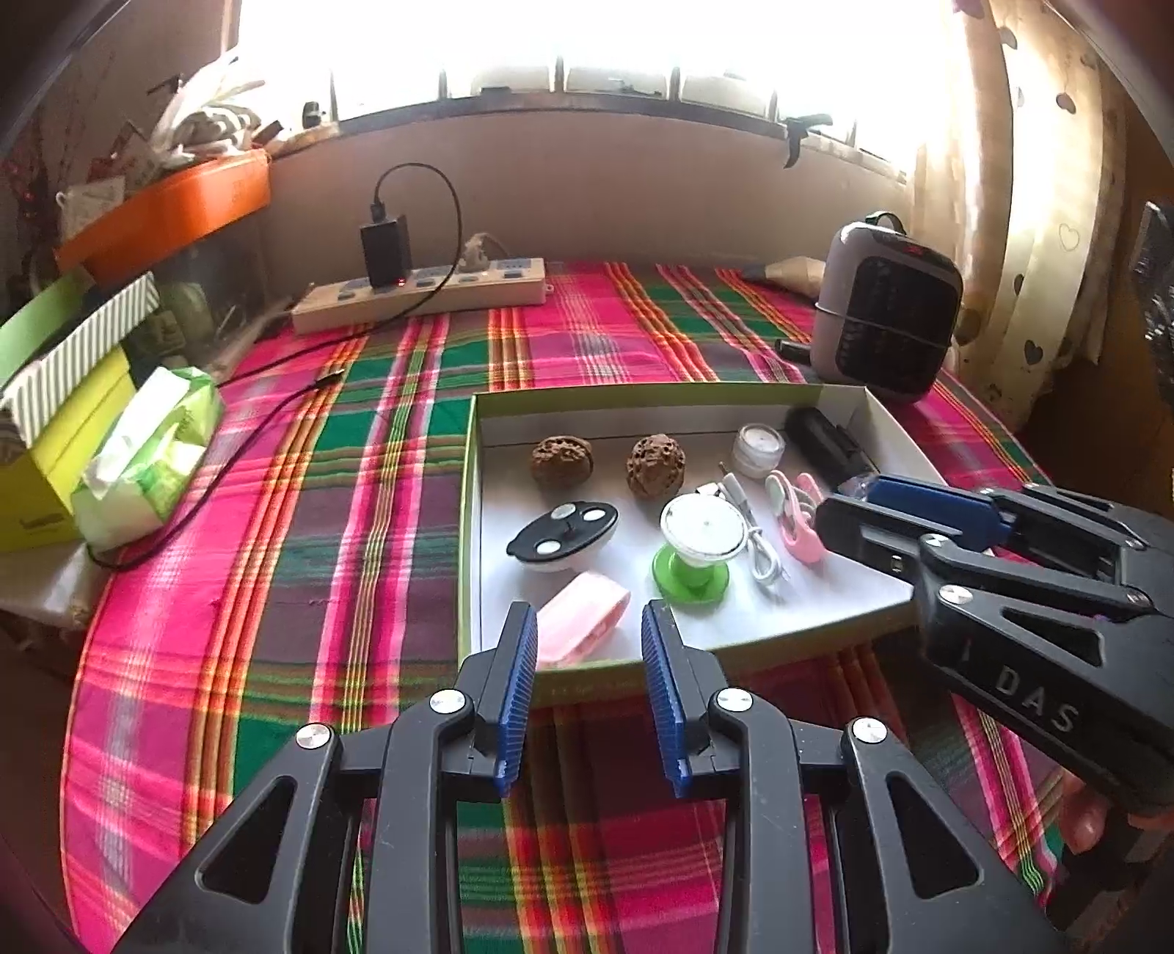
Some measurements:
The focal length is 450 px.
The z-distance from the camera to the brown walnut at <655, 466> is 20 centimetres.
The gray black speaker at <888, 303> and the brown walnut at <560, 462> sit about 26 centimetres from each other.
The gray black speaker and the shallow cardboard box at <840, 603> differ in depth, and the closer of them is the shallow cardboard box.
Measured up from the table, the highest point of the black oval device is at 3 centimetres.
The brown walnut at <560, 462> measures 3 centimetres across.
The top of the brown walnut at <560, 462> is 3 centimetres above the table.
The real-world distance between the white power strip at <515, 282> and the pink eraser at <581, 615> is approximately 33 centimetres.
